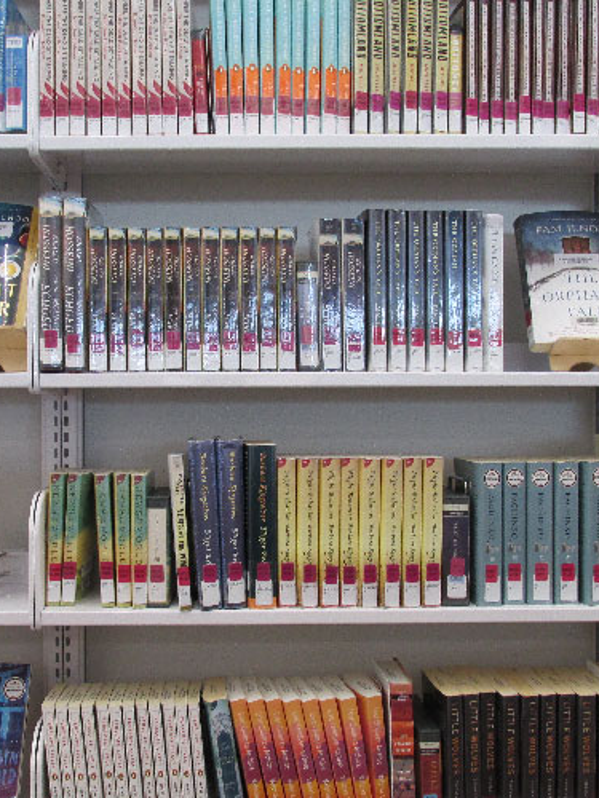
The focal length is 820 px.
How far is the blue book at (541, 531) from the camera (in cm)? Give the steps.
Edges: (540, 460), (539, 603)
True size ~ 27.3 cm
Size in the image = sqrt((540 - 539)**2 + (603 - 460)**2) = 143 px
Depth = focal length * true size / size in the image = 820 * 27.3 / 143 = 156.5 cm
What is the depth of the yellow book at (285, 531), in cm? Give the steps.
Edges: (287, 456), (286, 607)
True size ~ 28.4 cm
Size in the image = sqrt((287 - 286)**2 + (607 - 456)**2) = 151 px
Depth = focal length * true size / size in the image = 820 * 28.4 / 151 = 154.2 cm
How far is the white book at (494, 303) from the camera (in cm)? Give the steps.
Edges: (493, 213), (492, 372)
True size ~ 30.6 cm
Size in the image = sqrt((493 - 492)**2 + (372 - 213)**2) = 159 px
Depth = focal length * true size / size in the image = 820 * 30.6 / 159 = 157.8 cm
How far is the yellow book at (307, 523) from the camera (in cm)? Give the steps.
Edges: (307, 457), (307, 607)
True size ~ 28.3 cm
Size in the image = 607 - 457 = 150 px
Depth = focal length * true size / size in the image = 820 * 28.3 / 150 = 154.7 cm
